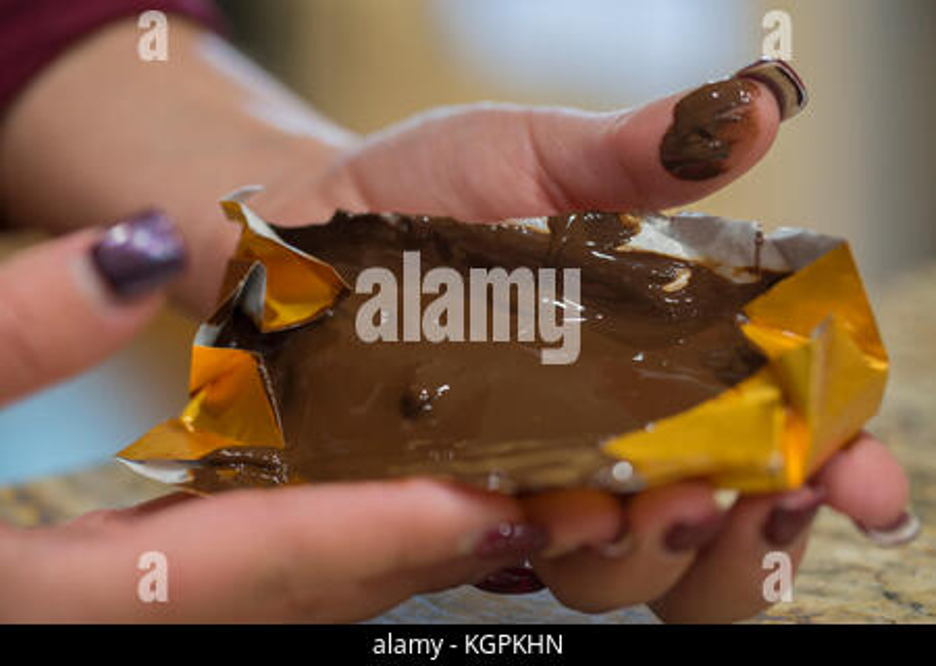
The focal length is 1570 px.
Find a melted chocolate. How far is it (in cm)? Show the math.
Position in the image: (491, 383)
Edge pixels: (209, 458), (778, 275)
Apparent size = sqrt((778 - 209)^2 + (458 - 275)^2) = 598 px
True size ≈ 9.2 cm
Distance = focal length * true size / apparent size = 1570 * 9.2 / 598 = 24.2 cm
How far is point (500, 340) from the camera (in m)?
0.250
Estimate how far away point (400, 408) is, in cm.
24.1
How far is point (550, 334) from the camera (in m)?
0.251
